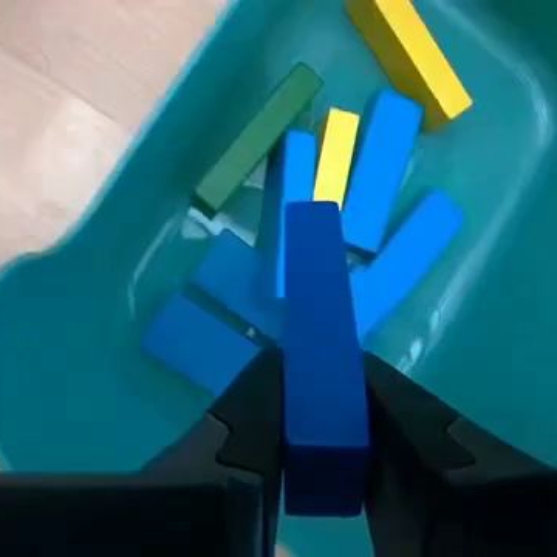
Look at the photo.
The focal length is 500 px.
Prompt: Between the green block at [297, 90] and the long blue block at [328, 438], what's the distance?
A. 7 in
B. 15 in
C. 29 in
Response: A.

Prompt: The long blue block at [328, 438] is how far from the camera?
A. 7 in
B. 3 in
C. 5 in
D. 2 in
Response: B.

